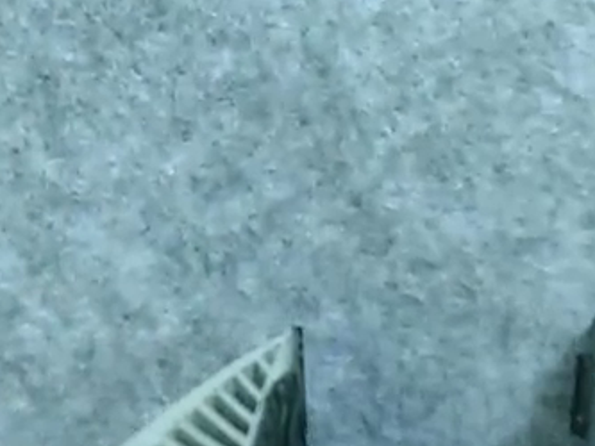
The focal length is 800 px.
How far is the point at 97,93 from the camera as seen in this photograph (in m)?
0.162

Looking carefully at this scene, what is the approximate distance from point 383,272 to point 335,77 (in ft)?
0.121

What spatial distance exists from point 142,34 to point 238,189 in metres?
0.035

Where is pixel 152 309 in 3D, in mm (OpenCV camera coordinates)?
(-28, 17, 161)

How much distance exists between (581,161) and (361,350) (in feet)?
0.172

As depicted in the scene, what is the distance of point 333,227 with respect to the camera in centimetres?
15.0

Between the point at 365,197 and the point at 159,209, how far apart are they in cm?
4.1

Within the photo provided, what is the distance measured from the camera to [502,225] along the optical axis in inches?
5.54

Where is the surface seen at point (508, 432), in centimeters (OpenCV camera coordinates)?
(3.8, 3.8, 14.2)

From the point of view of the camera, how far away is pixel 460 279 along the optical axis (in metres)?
0.143

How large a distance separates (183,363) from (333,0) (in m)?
0.075

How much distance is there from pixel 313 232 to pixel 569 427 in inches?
2.27

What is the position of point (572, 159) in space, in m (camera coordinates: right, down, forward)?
(0.048, -0.011, 0.137)

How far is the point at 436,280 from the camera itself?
0.145 meters

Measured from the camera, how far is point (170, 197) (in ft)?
0.522

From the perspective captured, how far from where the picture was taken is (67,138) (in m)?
0.165

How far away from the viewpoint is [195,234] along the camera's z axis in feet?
0.518

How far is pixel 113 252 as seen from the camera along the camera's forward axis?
0.163 meters
